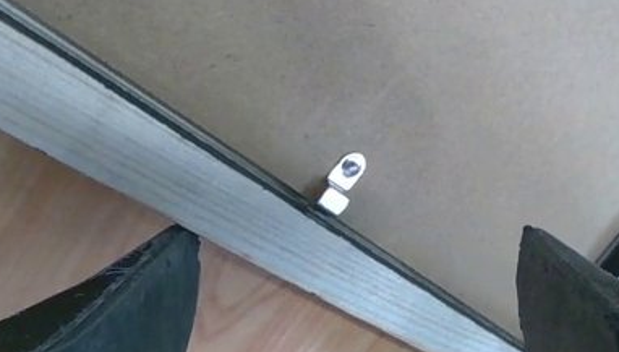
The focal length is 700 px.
Tell me the distance between pixel (610, 115) and pixel (503, 159). [mm] Answer: Around 43 mm, point to point.
Does the gap between the lens and the metal clip seen at (345, 179) exceed 300 mm? Return a boolean. Answer: false
